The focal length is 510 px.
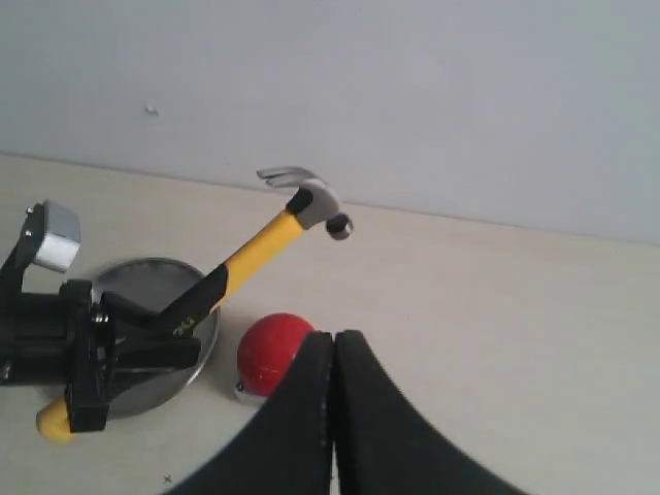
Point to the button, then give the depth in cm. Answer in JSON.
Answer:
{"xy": [270, 352], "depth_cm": 51.7}

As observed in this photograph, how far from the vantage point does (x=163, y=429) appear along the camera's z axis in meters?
0.55

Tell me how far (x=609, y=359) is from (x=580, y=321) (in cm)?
5.0

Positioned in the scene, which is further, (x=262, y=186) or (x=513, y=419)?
(x=262, y=186)

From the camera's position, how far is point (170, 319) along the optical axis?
398mm

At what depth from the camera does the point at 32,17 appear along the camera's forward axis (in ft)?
1.96

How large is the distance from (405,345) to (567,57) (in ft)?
1.12

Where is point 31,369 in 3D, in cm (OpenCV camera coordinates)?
(-20.4, 9.8, 35.2)

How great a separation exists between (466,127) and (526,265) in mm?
202

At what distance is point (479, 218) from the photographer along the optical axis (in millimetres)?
687

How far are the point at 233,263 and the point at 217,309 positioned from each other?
0.751ft

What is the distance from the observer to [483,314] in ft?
1.98

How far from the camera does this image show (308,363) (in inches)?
3.88

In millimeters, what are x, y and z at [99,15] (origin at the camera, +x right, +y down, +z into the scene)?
(-254, -234, 570)

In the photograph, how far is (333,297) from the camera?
636mm

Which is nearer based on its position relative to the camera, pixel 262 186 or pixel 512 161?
pixel 512 161

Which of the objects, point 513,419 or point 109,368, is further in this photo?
point 513,419

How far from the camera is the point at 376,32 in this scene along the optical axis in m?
0.50
